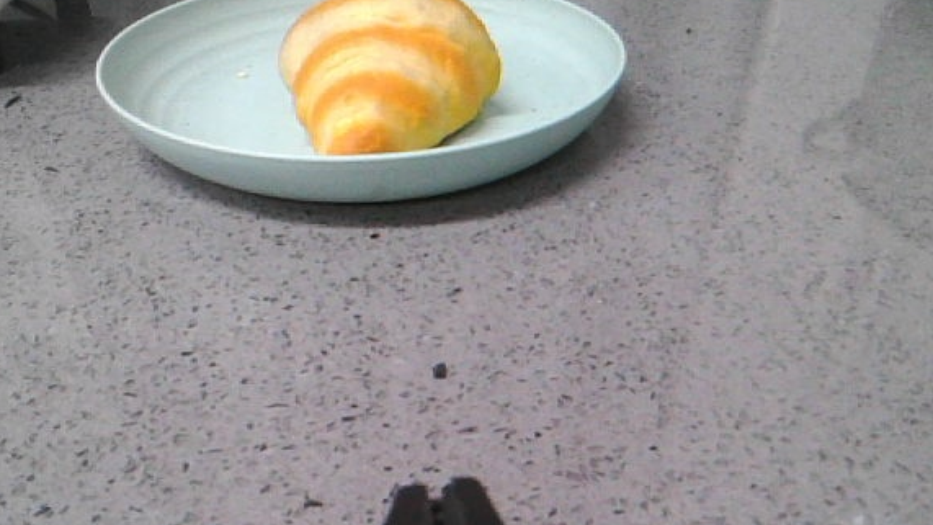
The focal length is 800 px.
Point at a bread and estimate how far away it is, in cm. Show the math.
Position in the image: (391, 62)
Edge pixels: (294, 103), (487, 31)
Span in the image = sqrt((487 - 294)^2 + (103 - 31)^2) = 206 px
Physical span: about 7.7 cm
Depth = focal length * physical span / span in the image = 800 * 7.7 / 206 = 29.9 cm
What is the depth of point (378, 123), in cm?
26.6
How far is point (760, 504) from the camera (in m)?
0.169
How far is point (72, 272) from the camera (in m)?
0.239
